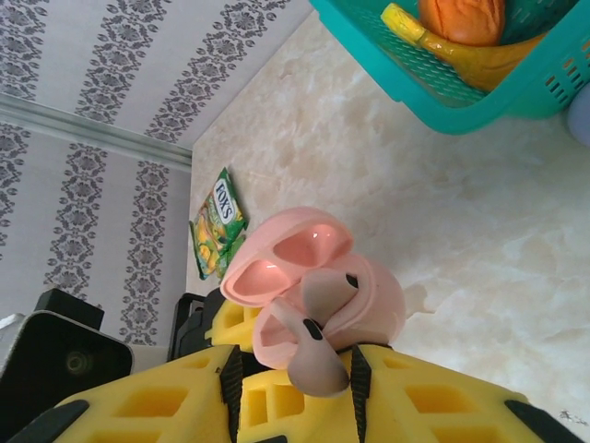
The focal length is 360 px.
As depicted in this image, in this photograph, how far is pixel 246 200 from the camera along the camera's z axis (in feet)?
1.914

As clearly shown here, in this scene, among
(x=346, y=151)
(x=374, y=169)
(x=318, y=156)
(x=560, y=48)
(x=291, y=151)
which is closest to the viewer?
(x=560, y=48)

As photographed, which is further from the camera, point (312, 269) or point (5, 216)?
point (5, 216)

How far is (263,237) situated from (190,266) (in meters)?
0.656

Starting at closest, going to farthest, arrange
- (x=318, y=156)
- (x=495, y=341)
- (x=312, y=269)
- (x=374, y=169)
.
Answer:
1. (x=312, y=269)
2. (x=495, y=341)
3. (x=374, y=169)
4. (x=318, y=156)

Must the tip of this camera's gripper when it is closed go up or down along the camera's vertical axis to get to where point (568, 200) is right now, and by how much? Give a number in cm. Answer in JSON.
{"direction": "up", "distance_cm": 5.1}

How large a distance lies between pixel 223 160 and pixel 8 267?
1.337 feet

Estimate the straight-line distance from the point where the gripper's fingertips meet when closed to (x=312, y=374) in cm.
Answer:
0.5

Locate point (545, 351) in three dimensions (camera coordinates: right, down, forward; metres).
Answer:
(0.160, 0.080, 0.229)

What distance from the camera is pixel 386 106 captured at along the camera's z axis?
0.374 metres

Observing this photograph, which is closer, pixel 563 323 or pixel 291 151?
pixel 563 323

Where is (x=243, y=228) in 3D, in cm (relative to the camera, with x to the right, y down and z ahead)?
(-8.1, 0.5, 57.2)

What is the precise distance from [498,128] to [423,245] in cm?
10.8

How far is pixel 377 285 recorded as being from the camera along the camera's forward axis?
0.104 m

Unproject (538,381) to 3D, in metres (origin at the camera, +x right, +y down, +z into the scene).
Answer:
(0.156, 0.100, 0.229)

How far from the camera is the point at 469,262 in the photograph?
27.8cm

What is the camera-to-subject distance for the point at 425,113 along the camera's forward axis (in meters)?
0.207

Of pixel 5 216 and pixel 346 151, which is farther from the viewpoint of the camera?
pixel 5 216

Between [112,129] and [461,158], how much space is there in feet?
2.335

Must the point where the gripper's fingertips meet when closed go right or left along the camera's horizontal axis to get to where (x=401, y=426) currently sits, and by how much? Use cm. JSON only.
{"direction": "right", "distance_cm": 1.6}

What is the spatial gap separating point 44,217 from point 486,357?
28.78 inches

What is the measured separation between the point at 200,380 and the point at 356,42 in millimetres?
263

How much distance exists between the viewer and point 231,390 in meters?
0.088

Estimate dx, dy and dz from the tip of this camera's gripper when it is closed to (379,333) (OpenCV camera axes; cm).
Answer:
(2.4, -0.4, 1.1)

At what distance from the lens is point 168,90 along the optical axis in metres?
0.669

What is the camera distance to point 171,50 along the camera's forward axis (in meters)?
0.581

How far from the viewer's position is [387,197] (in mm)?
354
